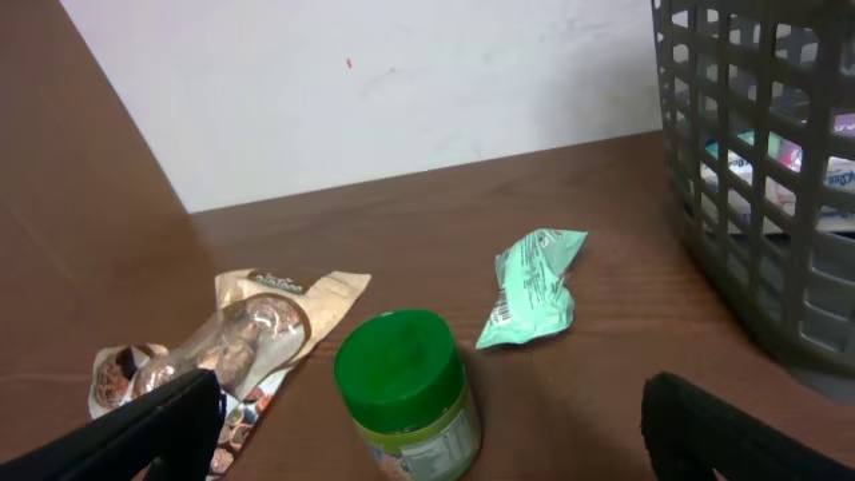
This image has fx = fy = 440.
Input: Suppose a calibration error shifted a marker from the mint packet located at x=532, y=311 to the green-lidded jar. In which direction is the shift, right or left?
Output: left
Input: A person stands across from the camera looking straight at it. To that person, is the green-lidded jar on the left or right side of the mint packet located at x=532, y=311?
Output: right
